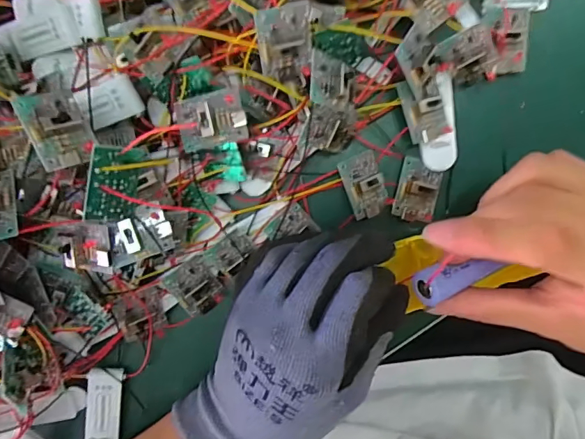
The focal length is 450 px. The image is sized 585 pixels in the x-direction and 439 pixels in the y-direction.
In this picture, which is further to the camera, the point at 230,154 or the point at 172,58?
the point at 230,154

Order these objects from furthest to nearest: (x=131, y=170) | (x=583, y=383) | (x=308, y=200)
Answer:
(x=583, y=383) → (x=308, y=200) → (x=131, y=170)

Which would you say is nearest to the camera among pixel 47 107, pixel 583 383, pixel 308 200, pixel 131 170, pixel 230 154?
pixel 47 107

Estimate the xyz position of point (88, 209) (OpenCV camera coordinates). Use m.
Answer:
(-0.091, -0.004, 0.200)

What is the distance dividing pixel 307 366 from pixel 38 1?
222mm

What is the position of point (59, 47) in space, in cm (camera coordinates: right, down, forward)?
(-11.9, -8.8, 23.0)

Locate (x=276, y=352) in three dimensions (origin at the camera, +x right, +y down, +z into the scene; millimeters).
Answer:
(-7, 60, 203)

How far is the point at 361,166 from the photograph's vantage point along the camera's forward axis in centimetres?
26.0

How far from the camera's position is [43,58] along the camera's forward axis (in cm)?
23.3

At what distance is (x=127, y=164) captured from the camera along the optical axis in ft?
0.69

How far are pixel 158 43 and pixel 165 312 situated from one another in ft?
0.51

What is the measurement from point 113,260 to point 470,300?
0.18m

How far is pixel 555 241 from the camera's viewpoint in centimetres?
16.3

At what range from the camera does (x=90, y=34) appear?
224mm

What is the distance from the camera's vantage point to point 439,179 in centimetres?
26.6

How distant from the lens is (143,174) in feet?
0.74

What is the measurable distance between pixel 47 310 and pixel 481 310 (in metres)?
0.23

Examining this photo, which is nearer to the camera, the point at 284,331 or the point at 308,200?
the point at 284,331

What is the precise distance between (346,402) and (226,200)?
0.434ft

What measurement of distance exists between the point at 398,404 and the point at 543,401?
117 millimetres

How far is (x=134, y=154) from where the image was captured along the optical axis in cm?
21.3

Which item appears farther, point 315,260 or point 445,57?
point 445,57

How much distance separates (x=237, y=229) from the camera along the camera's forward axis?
0.26 m
